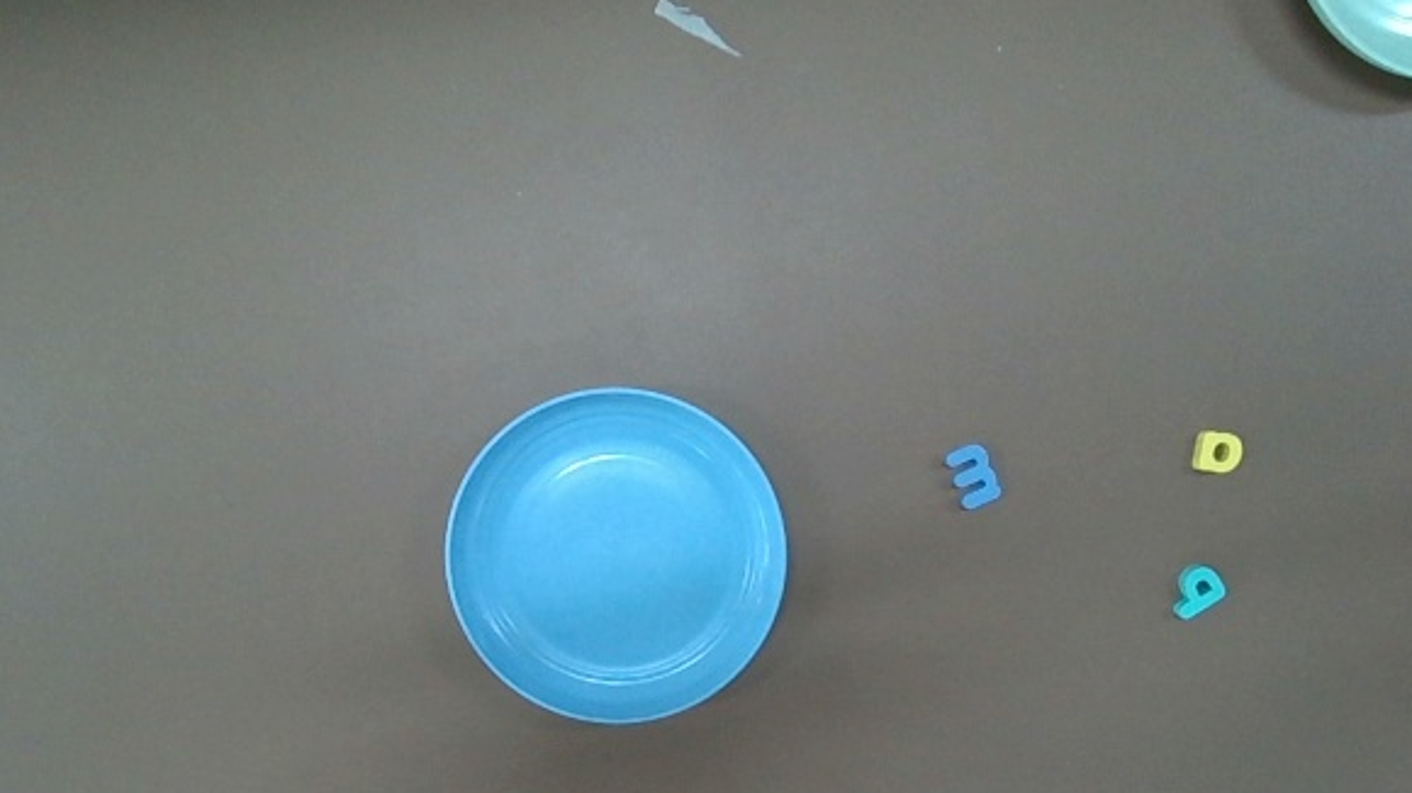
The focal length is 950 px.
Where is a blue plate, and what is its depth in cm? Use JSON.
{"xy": [617, 536], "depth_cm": 56.4}
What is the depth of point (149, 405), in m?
0.557
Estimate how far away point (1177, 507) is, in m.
0.571
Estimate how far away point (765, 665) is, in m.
0.581
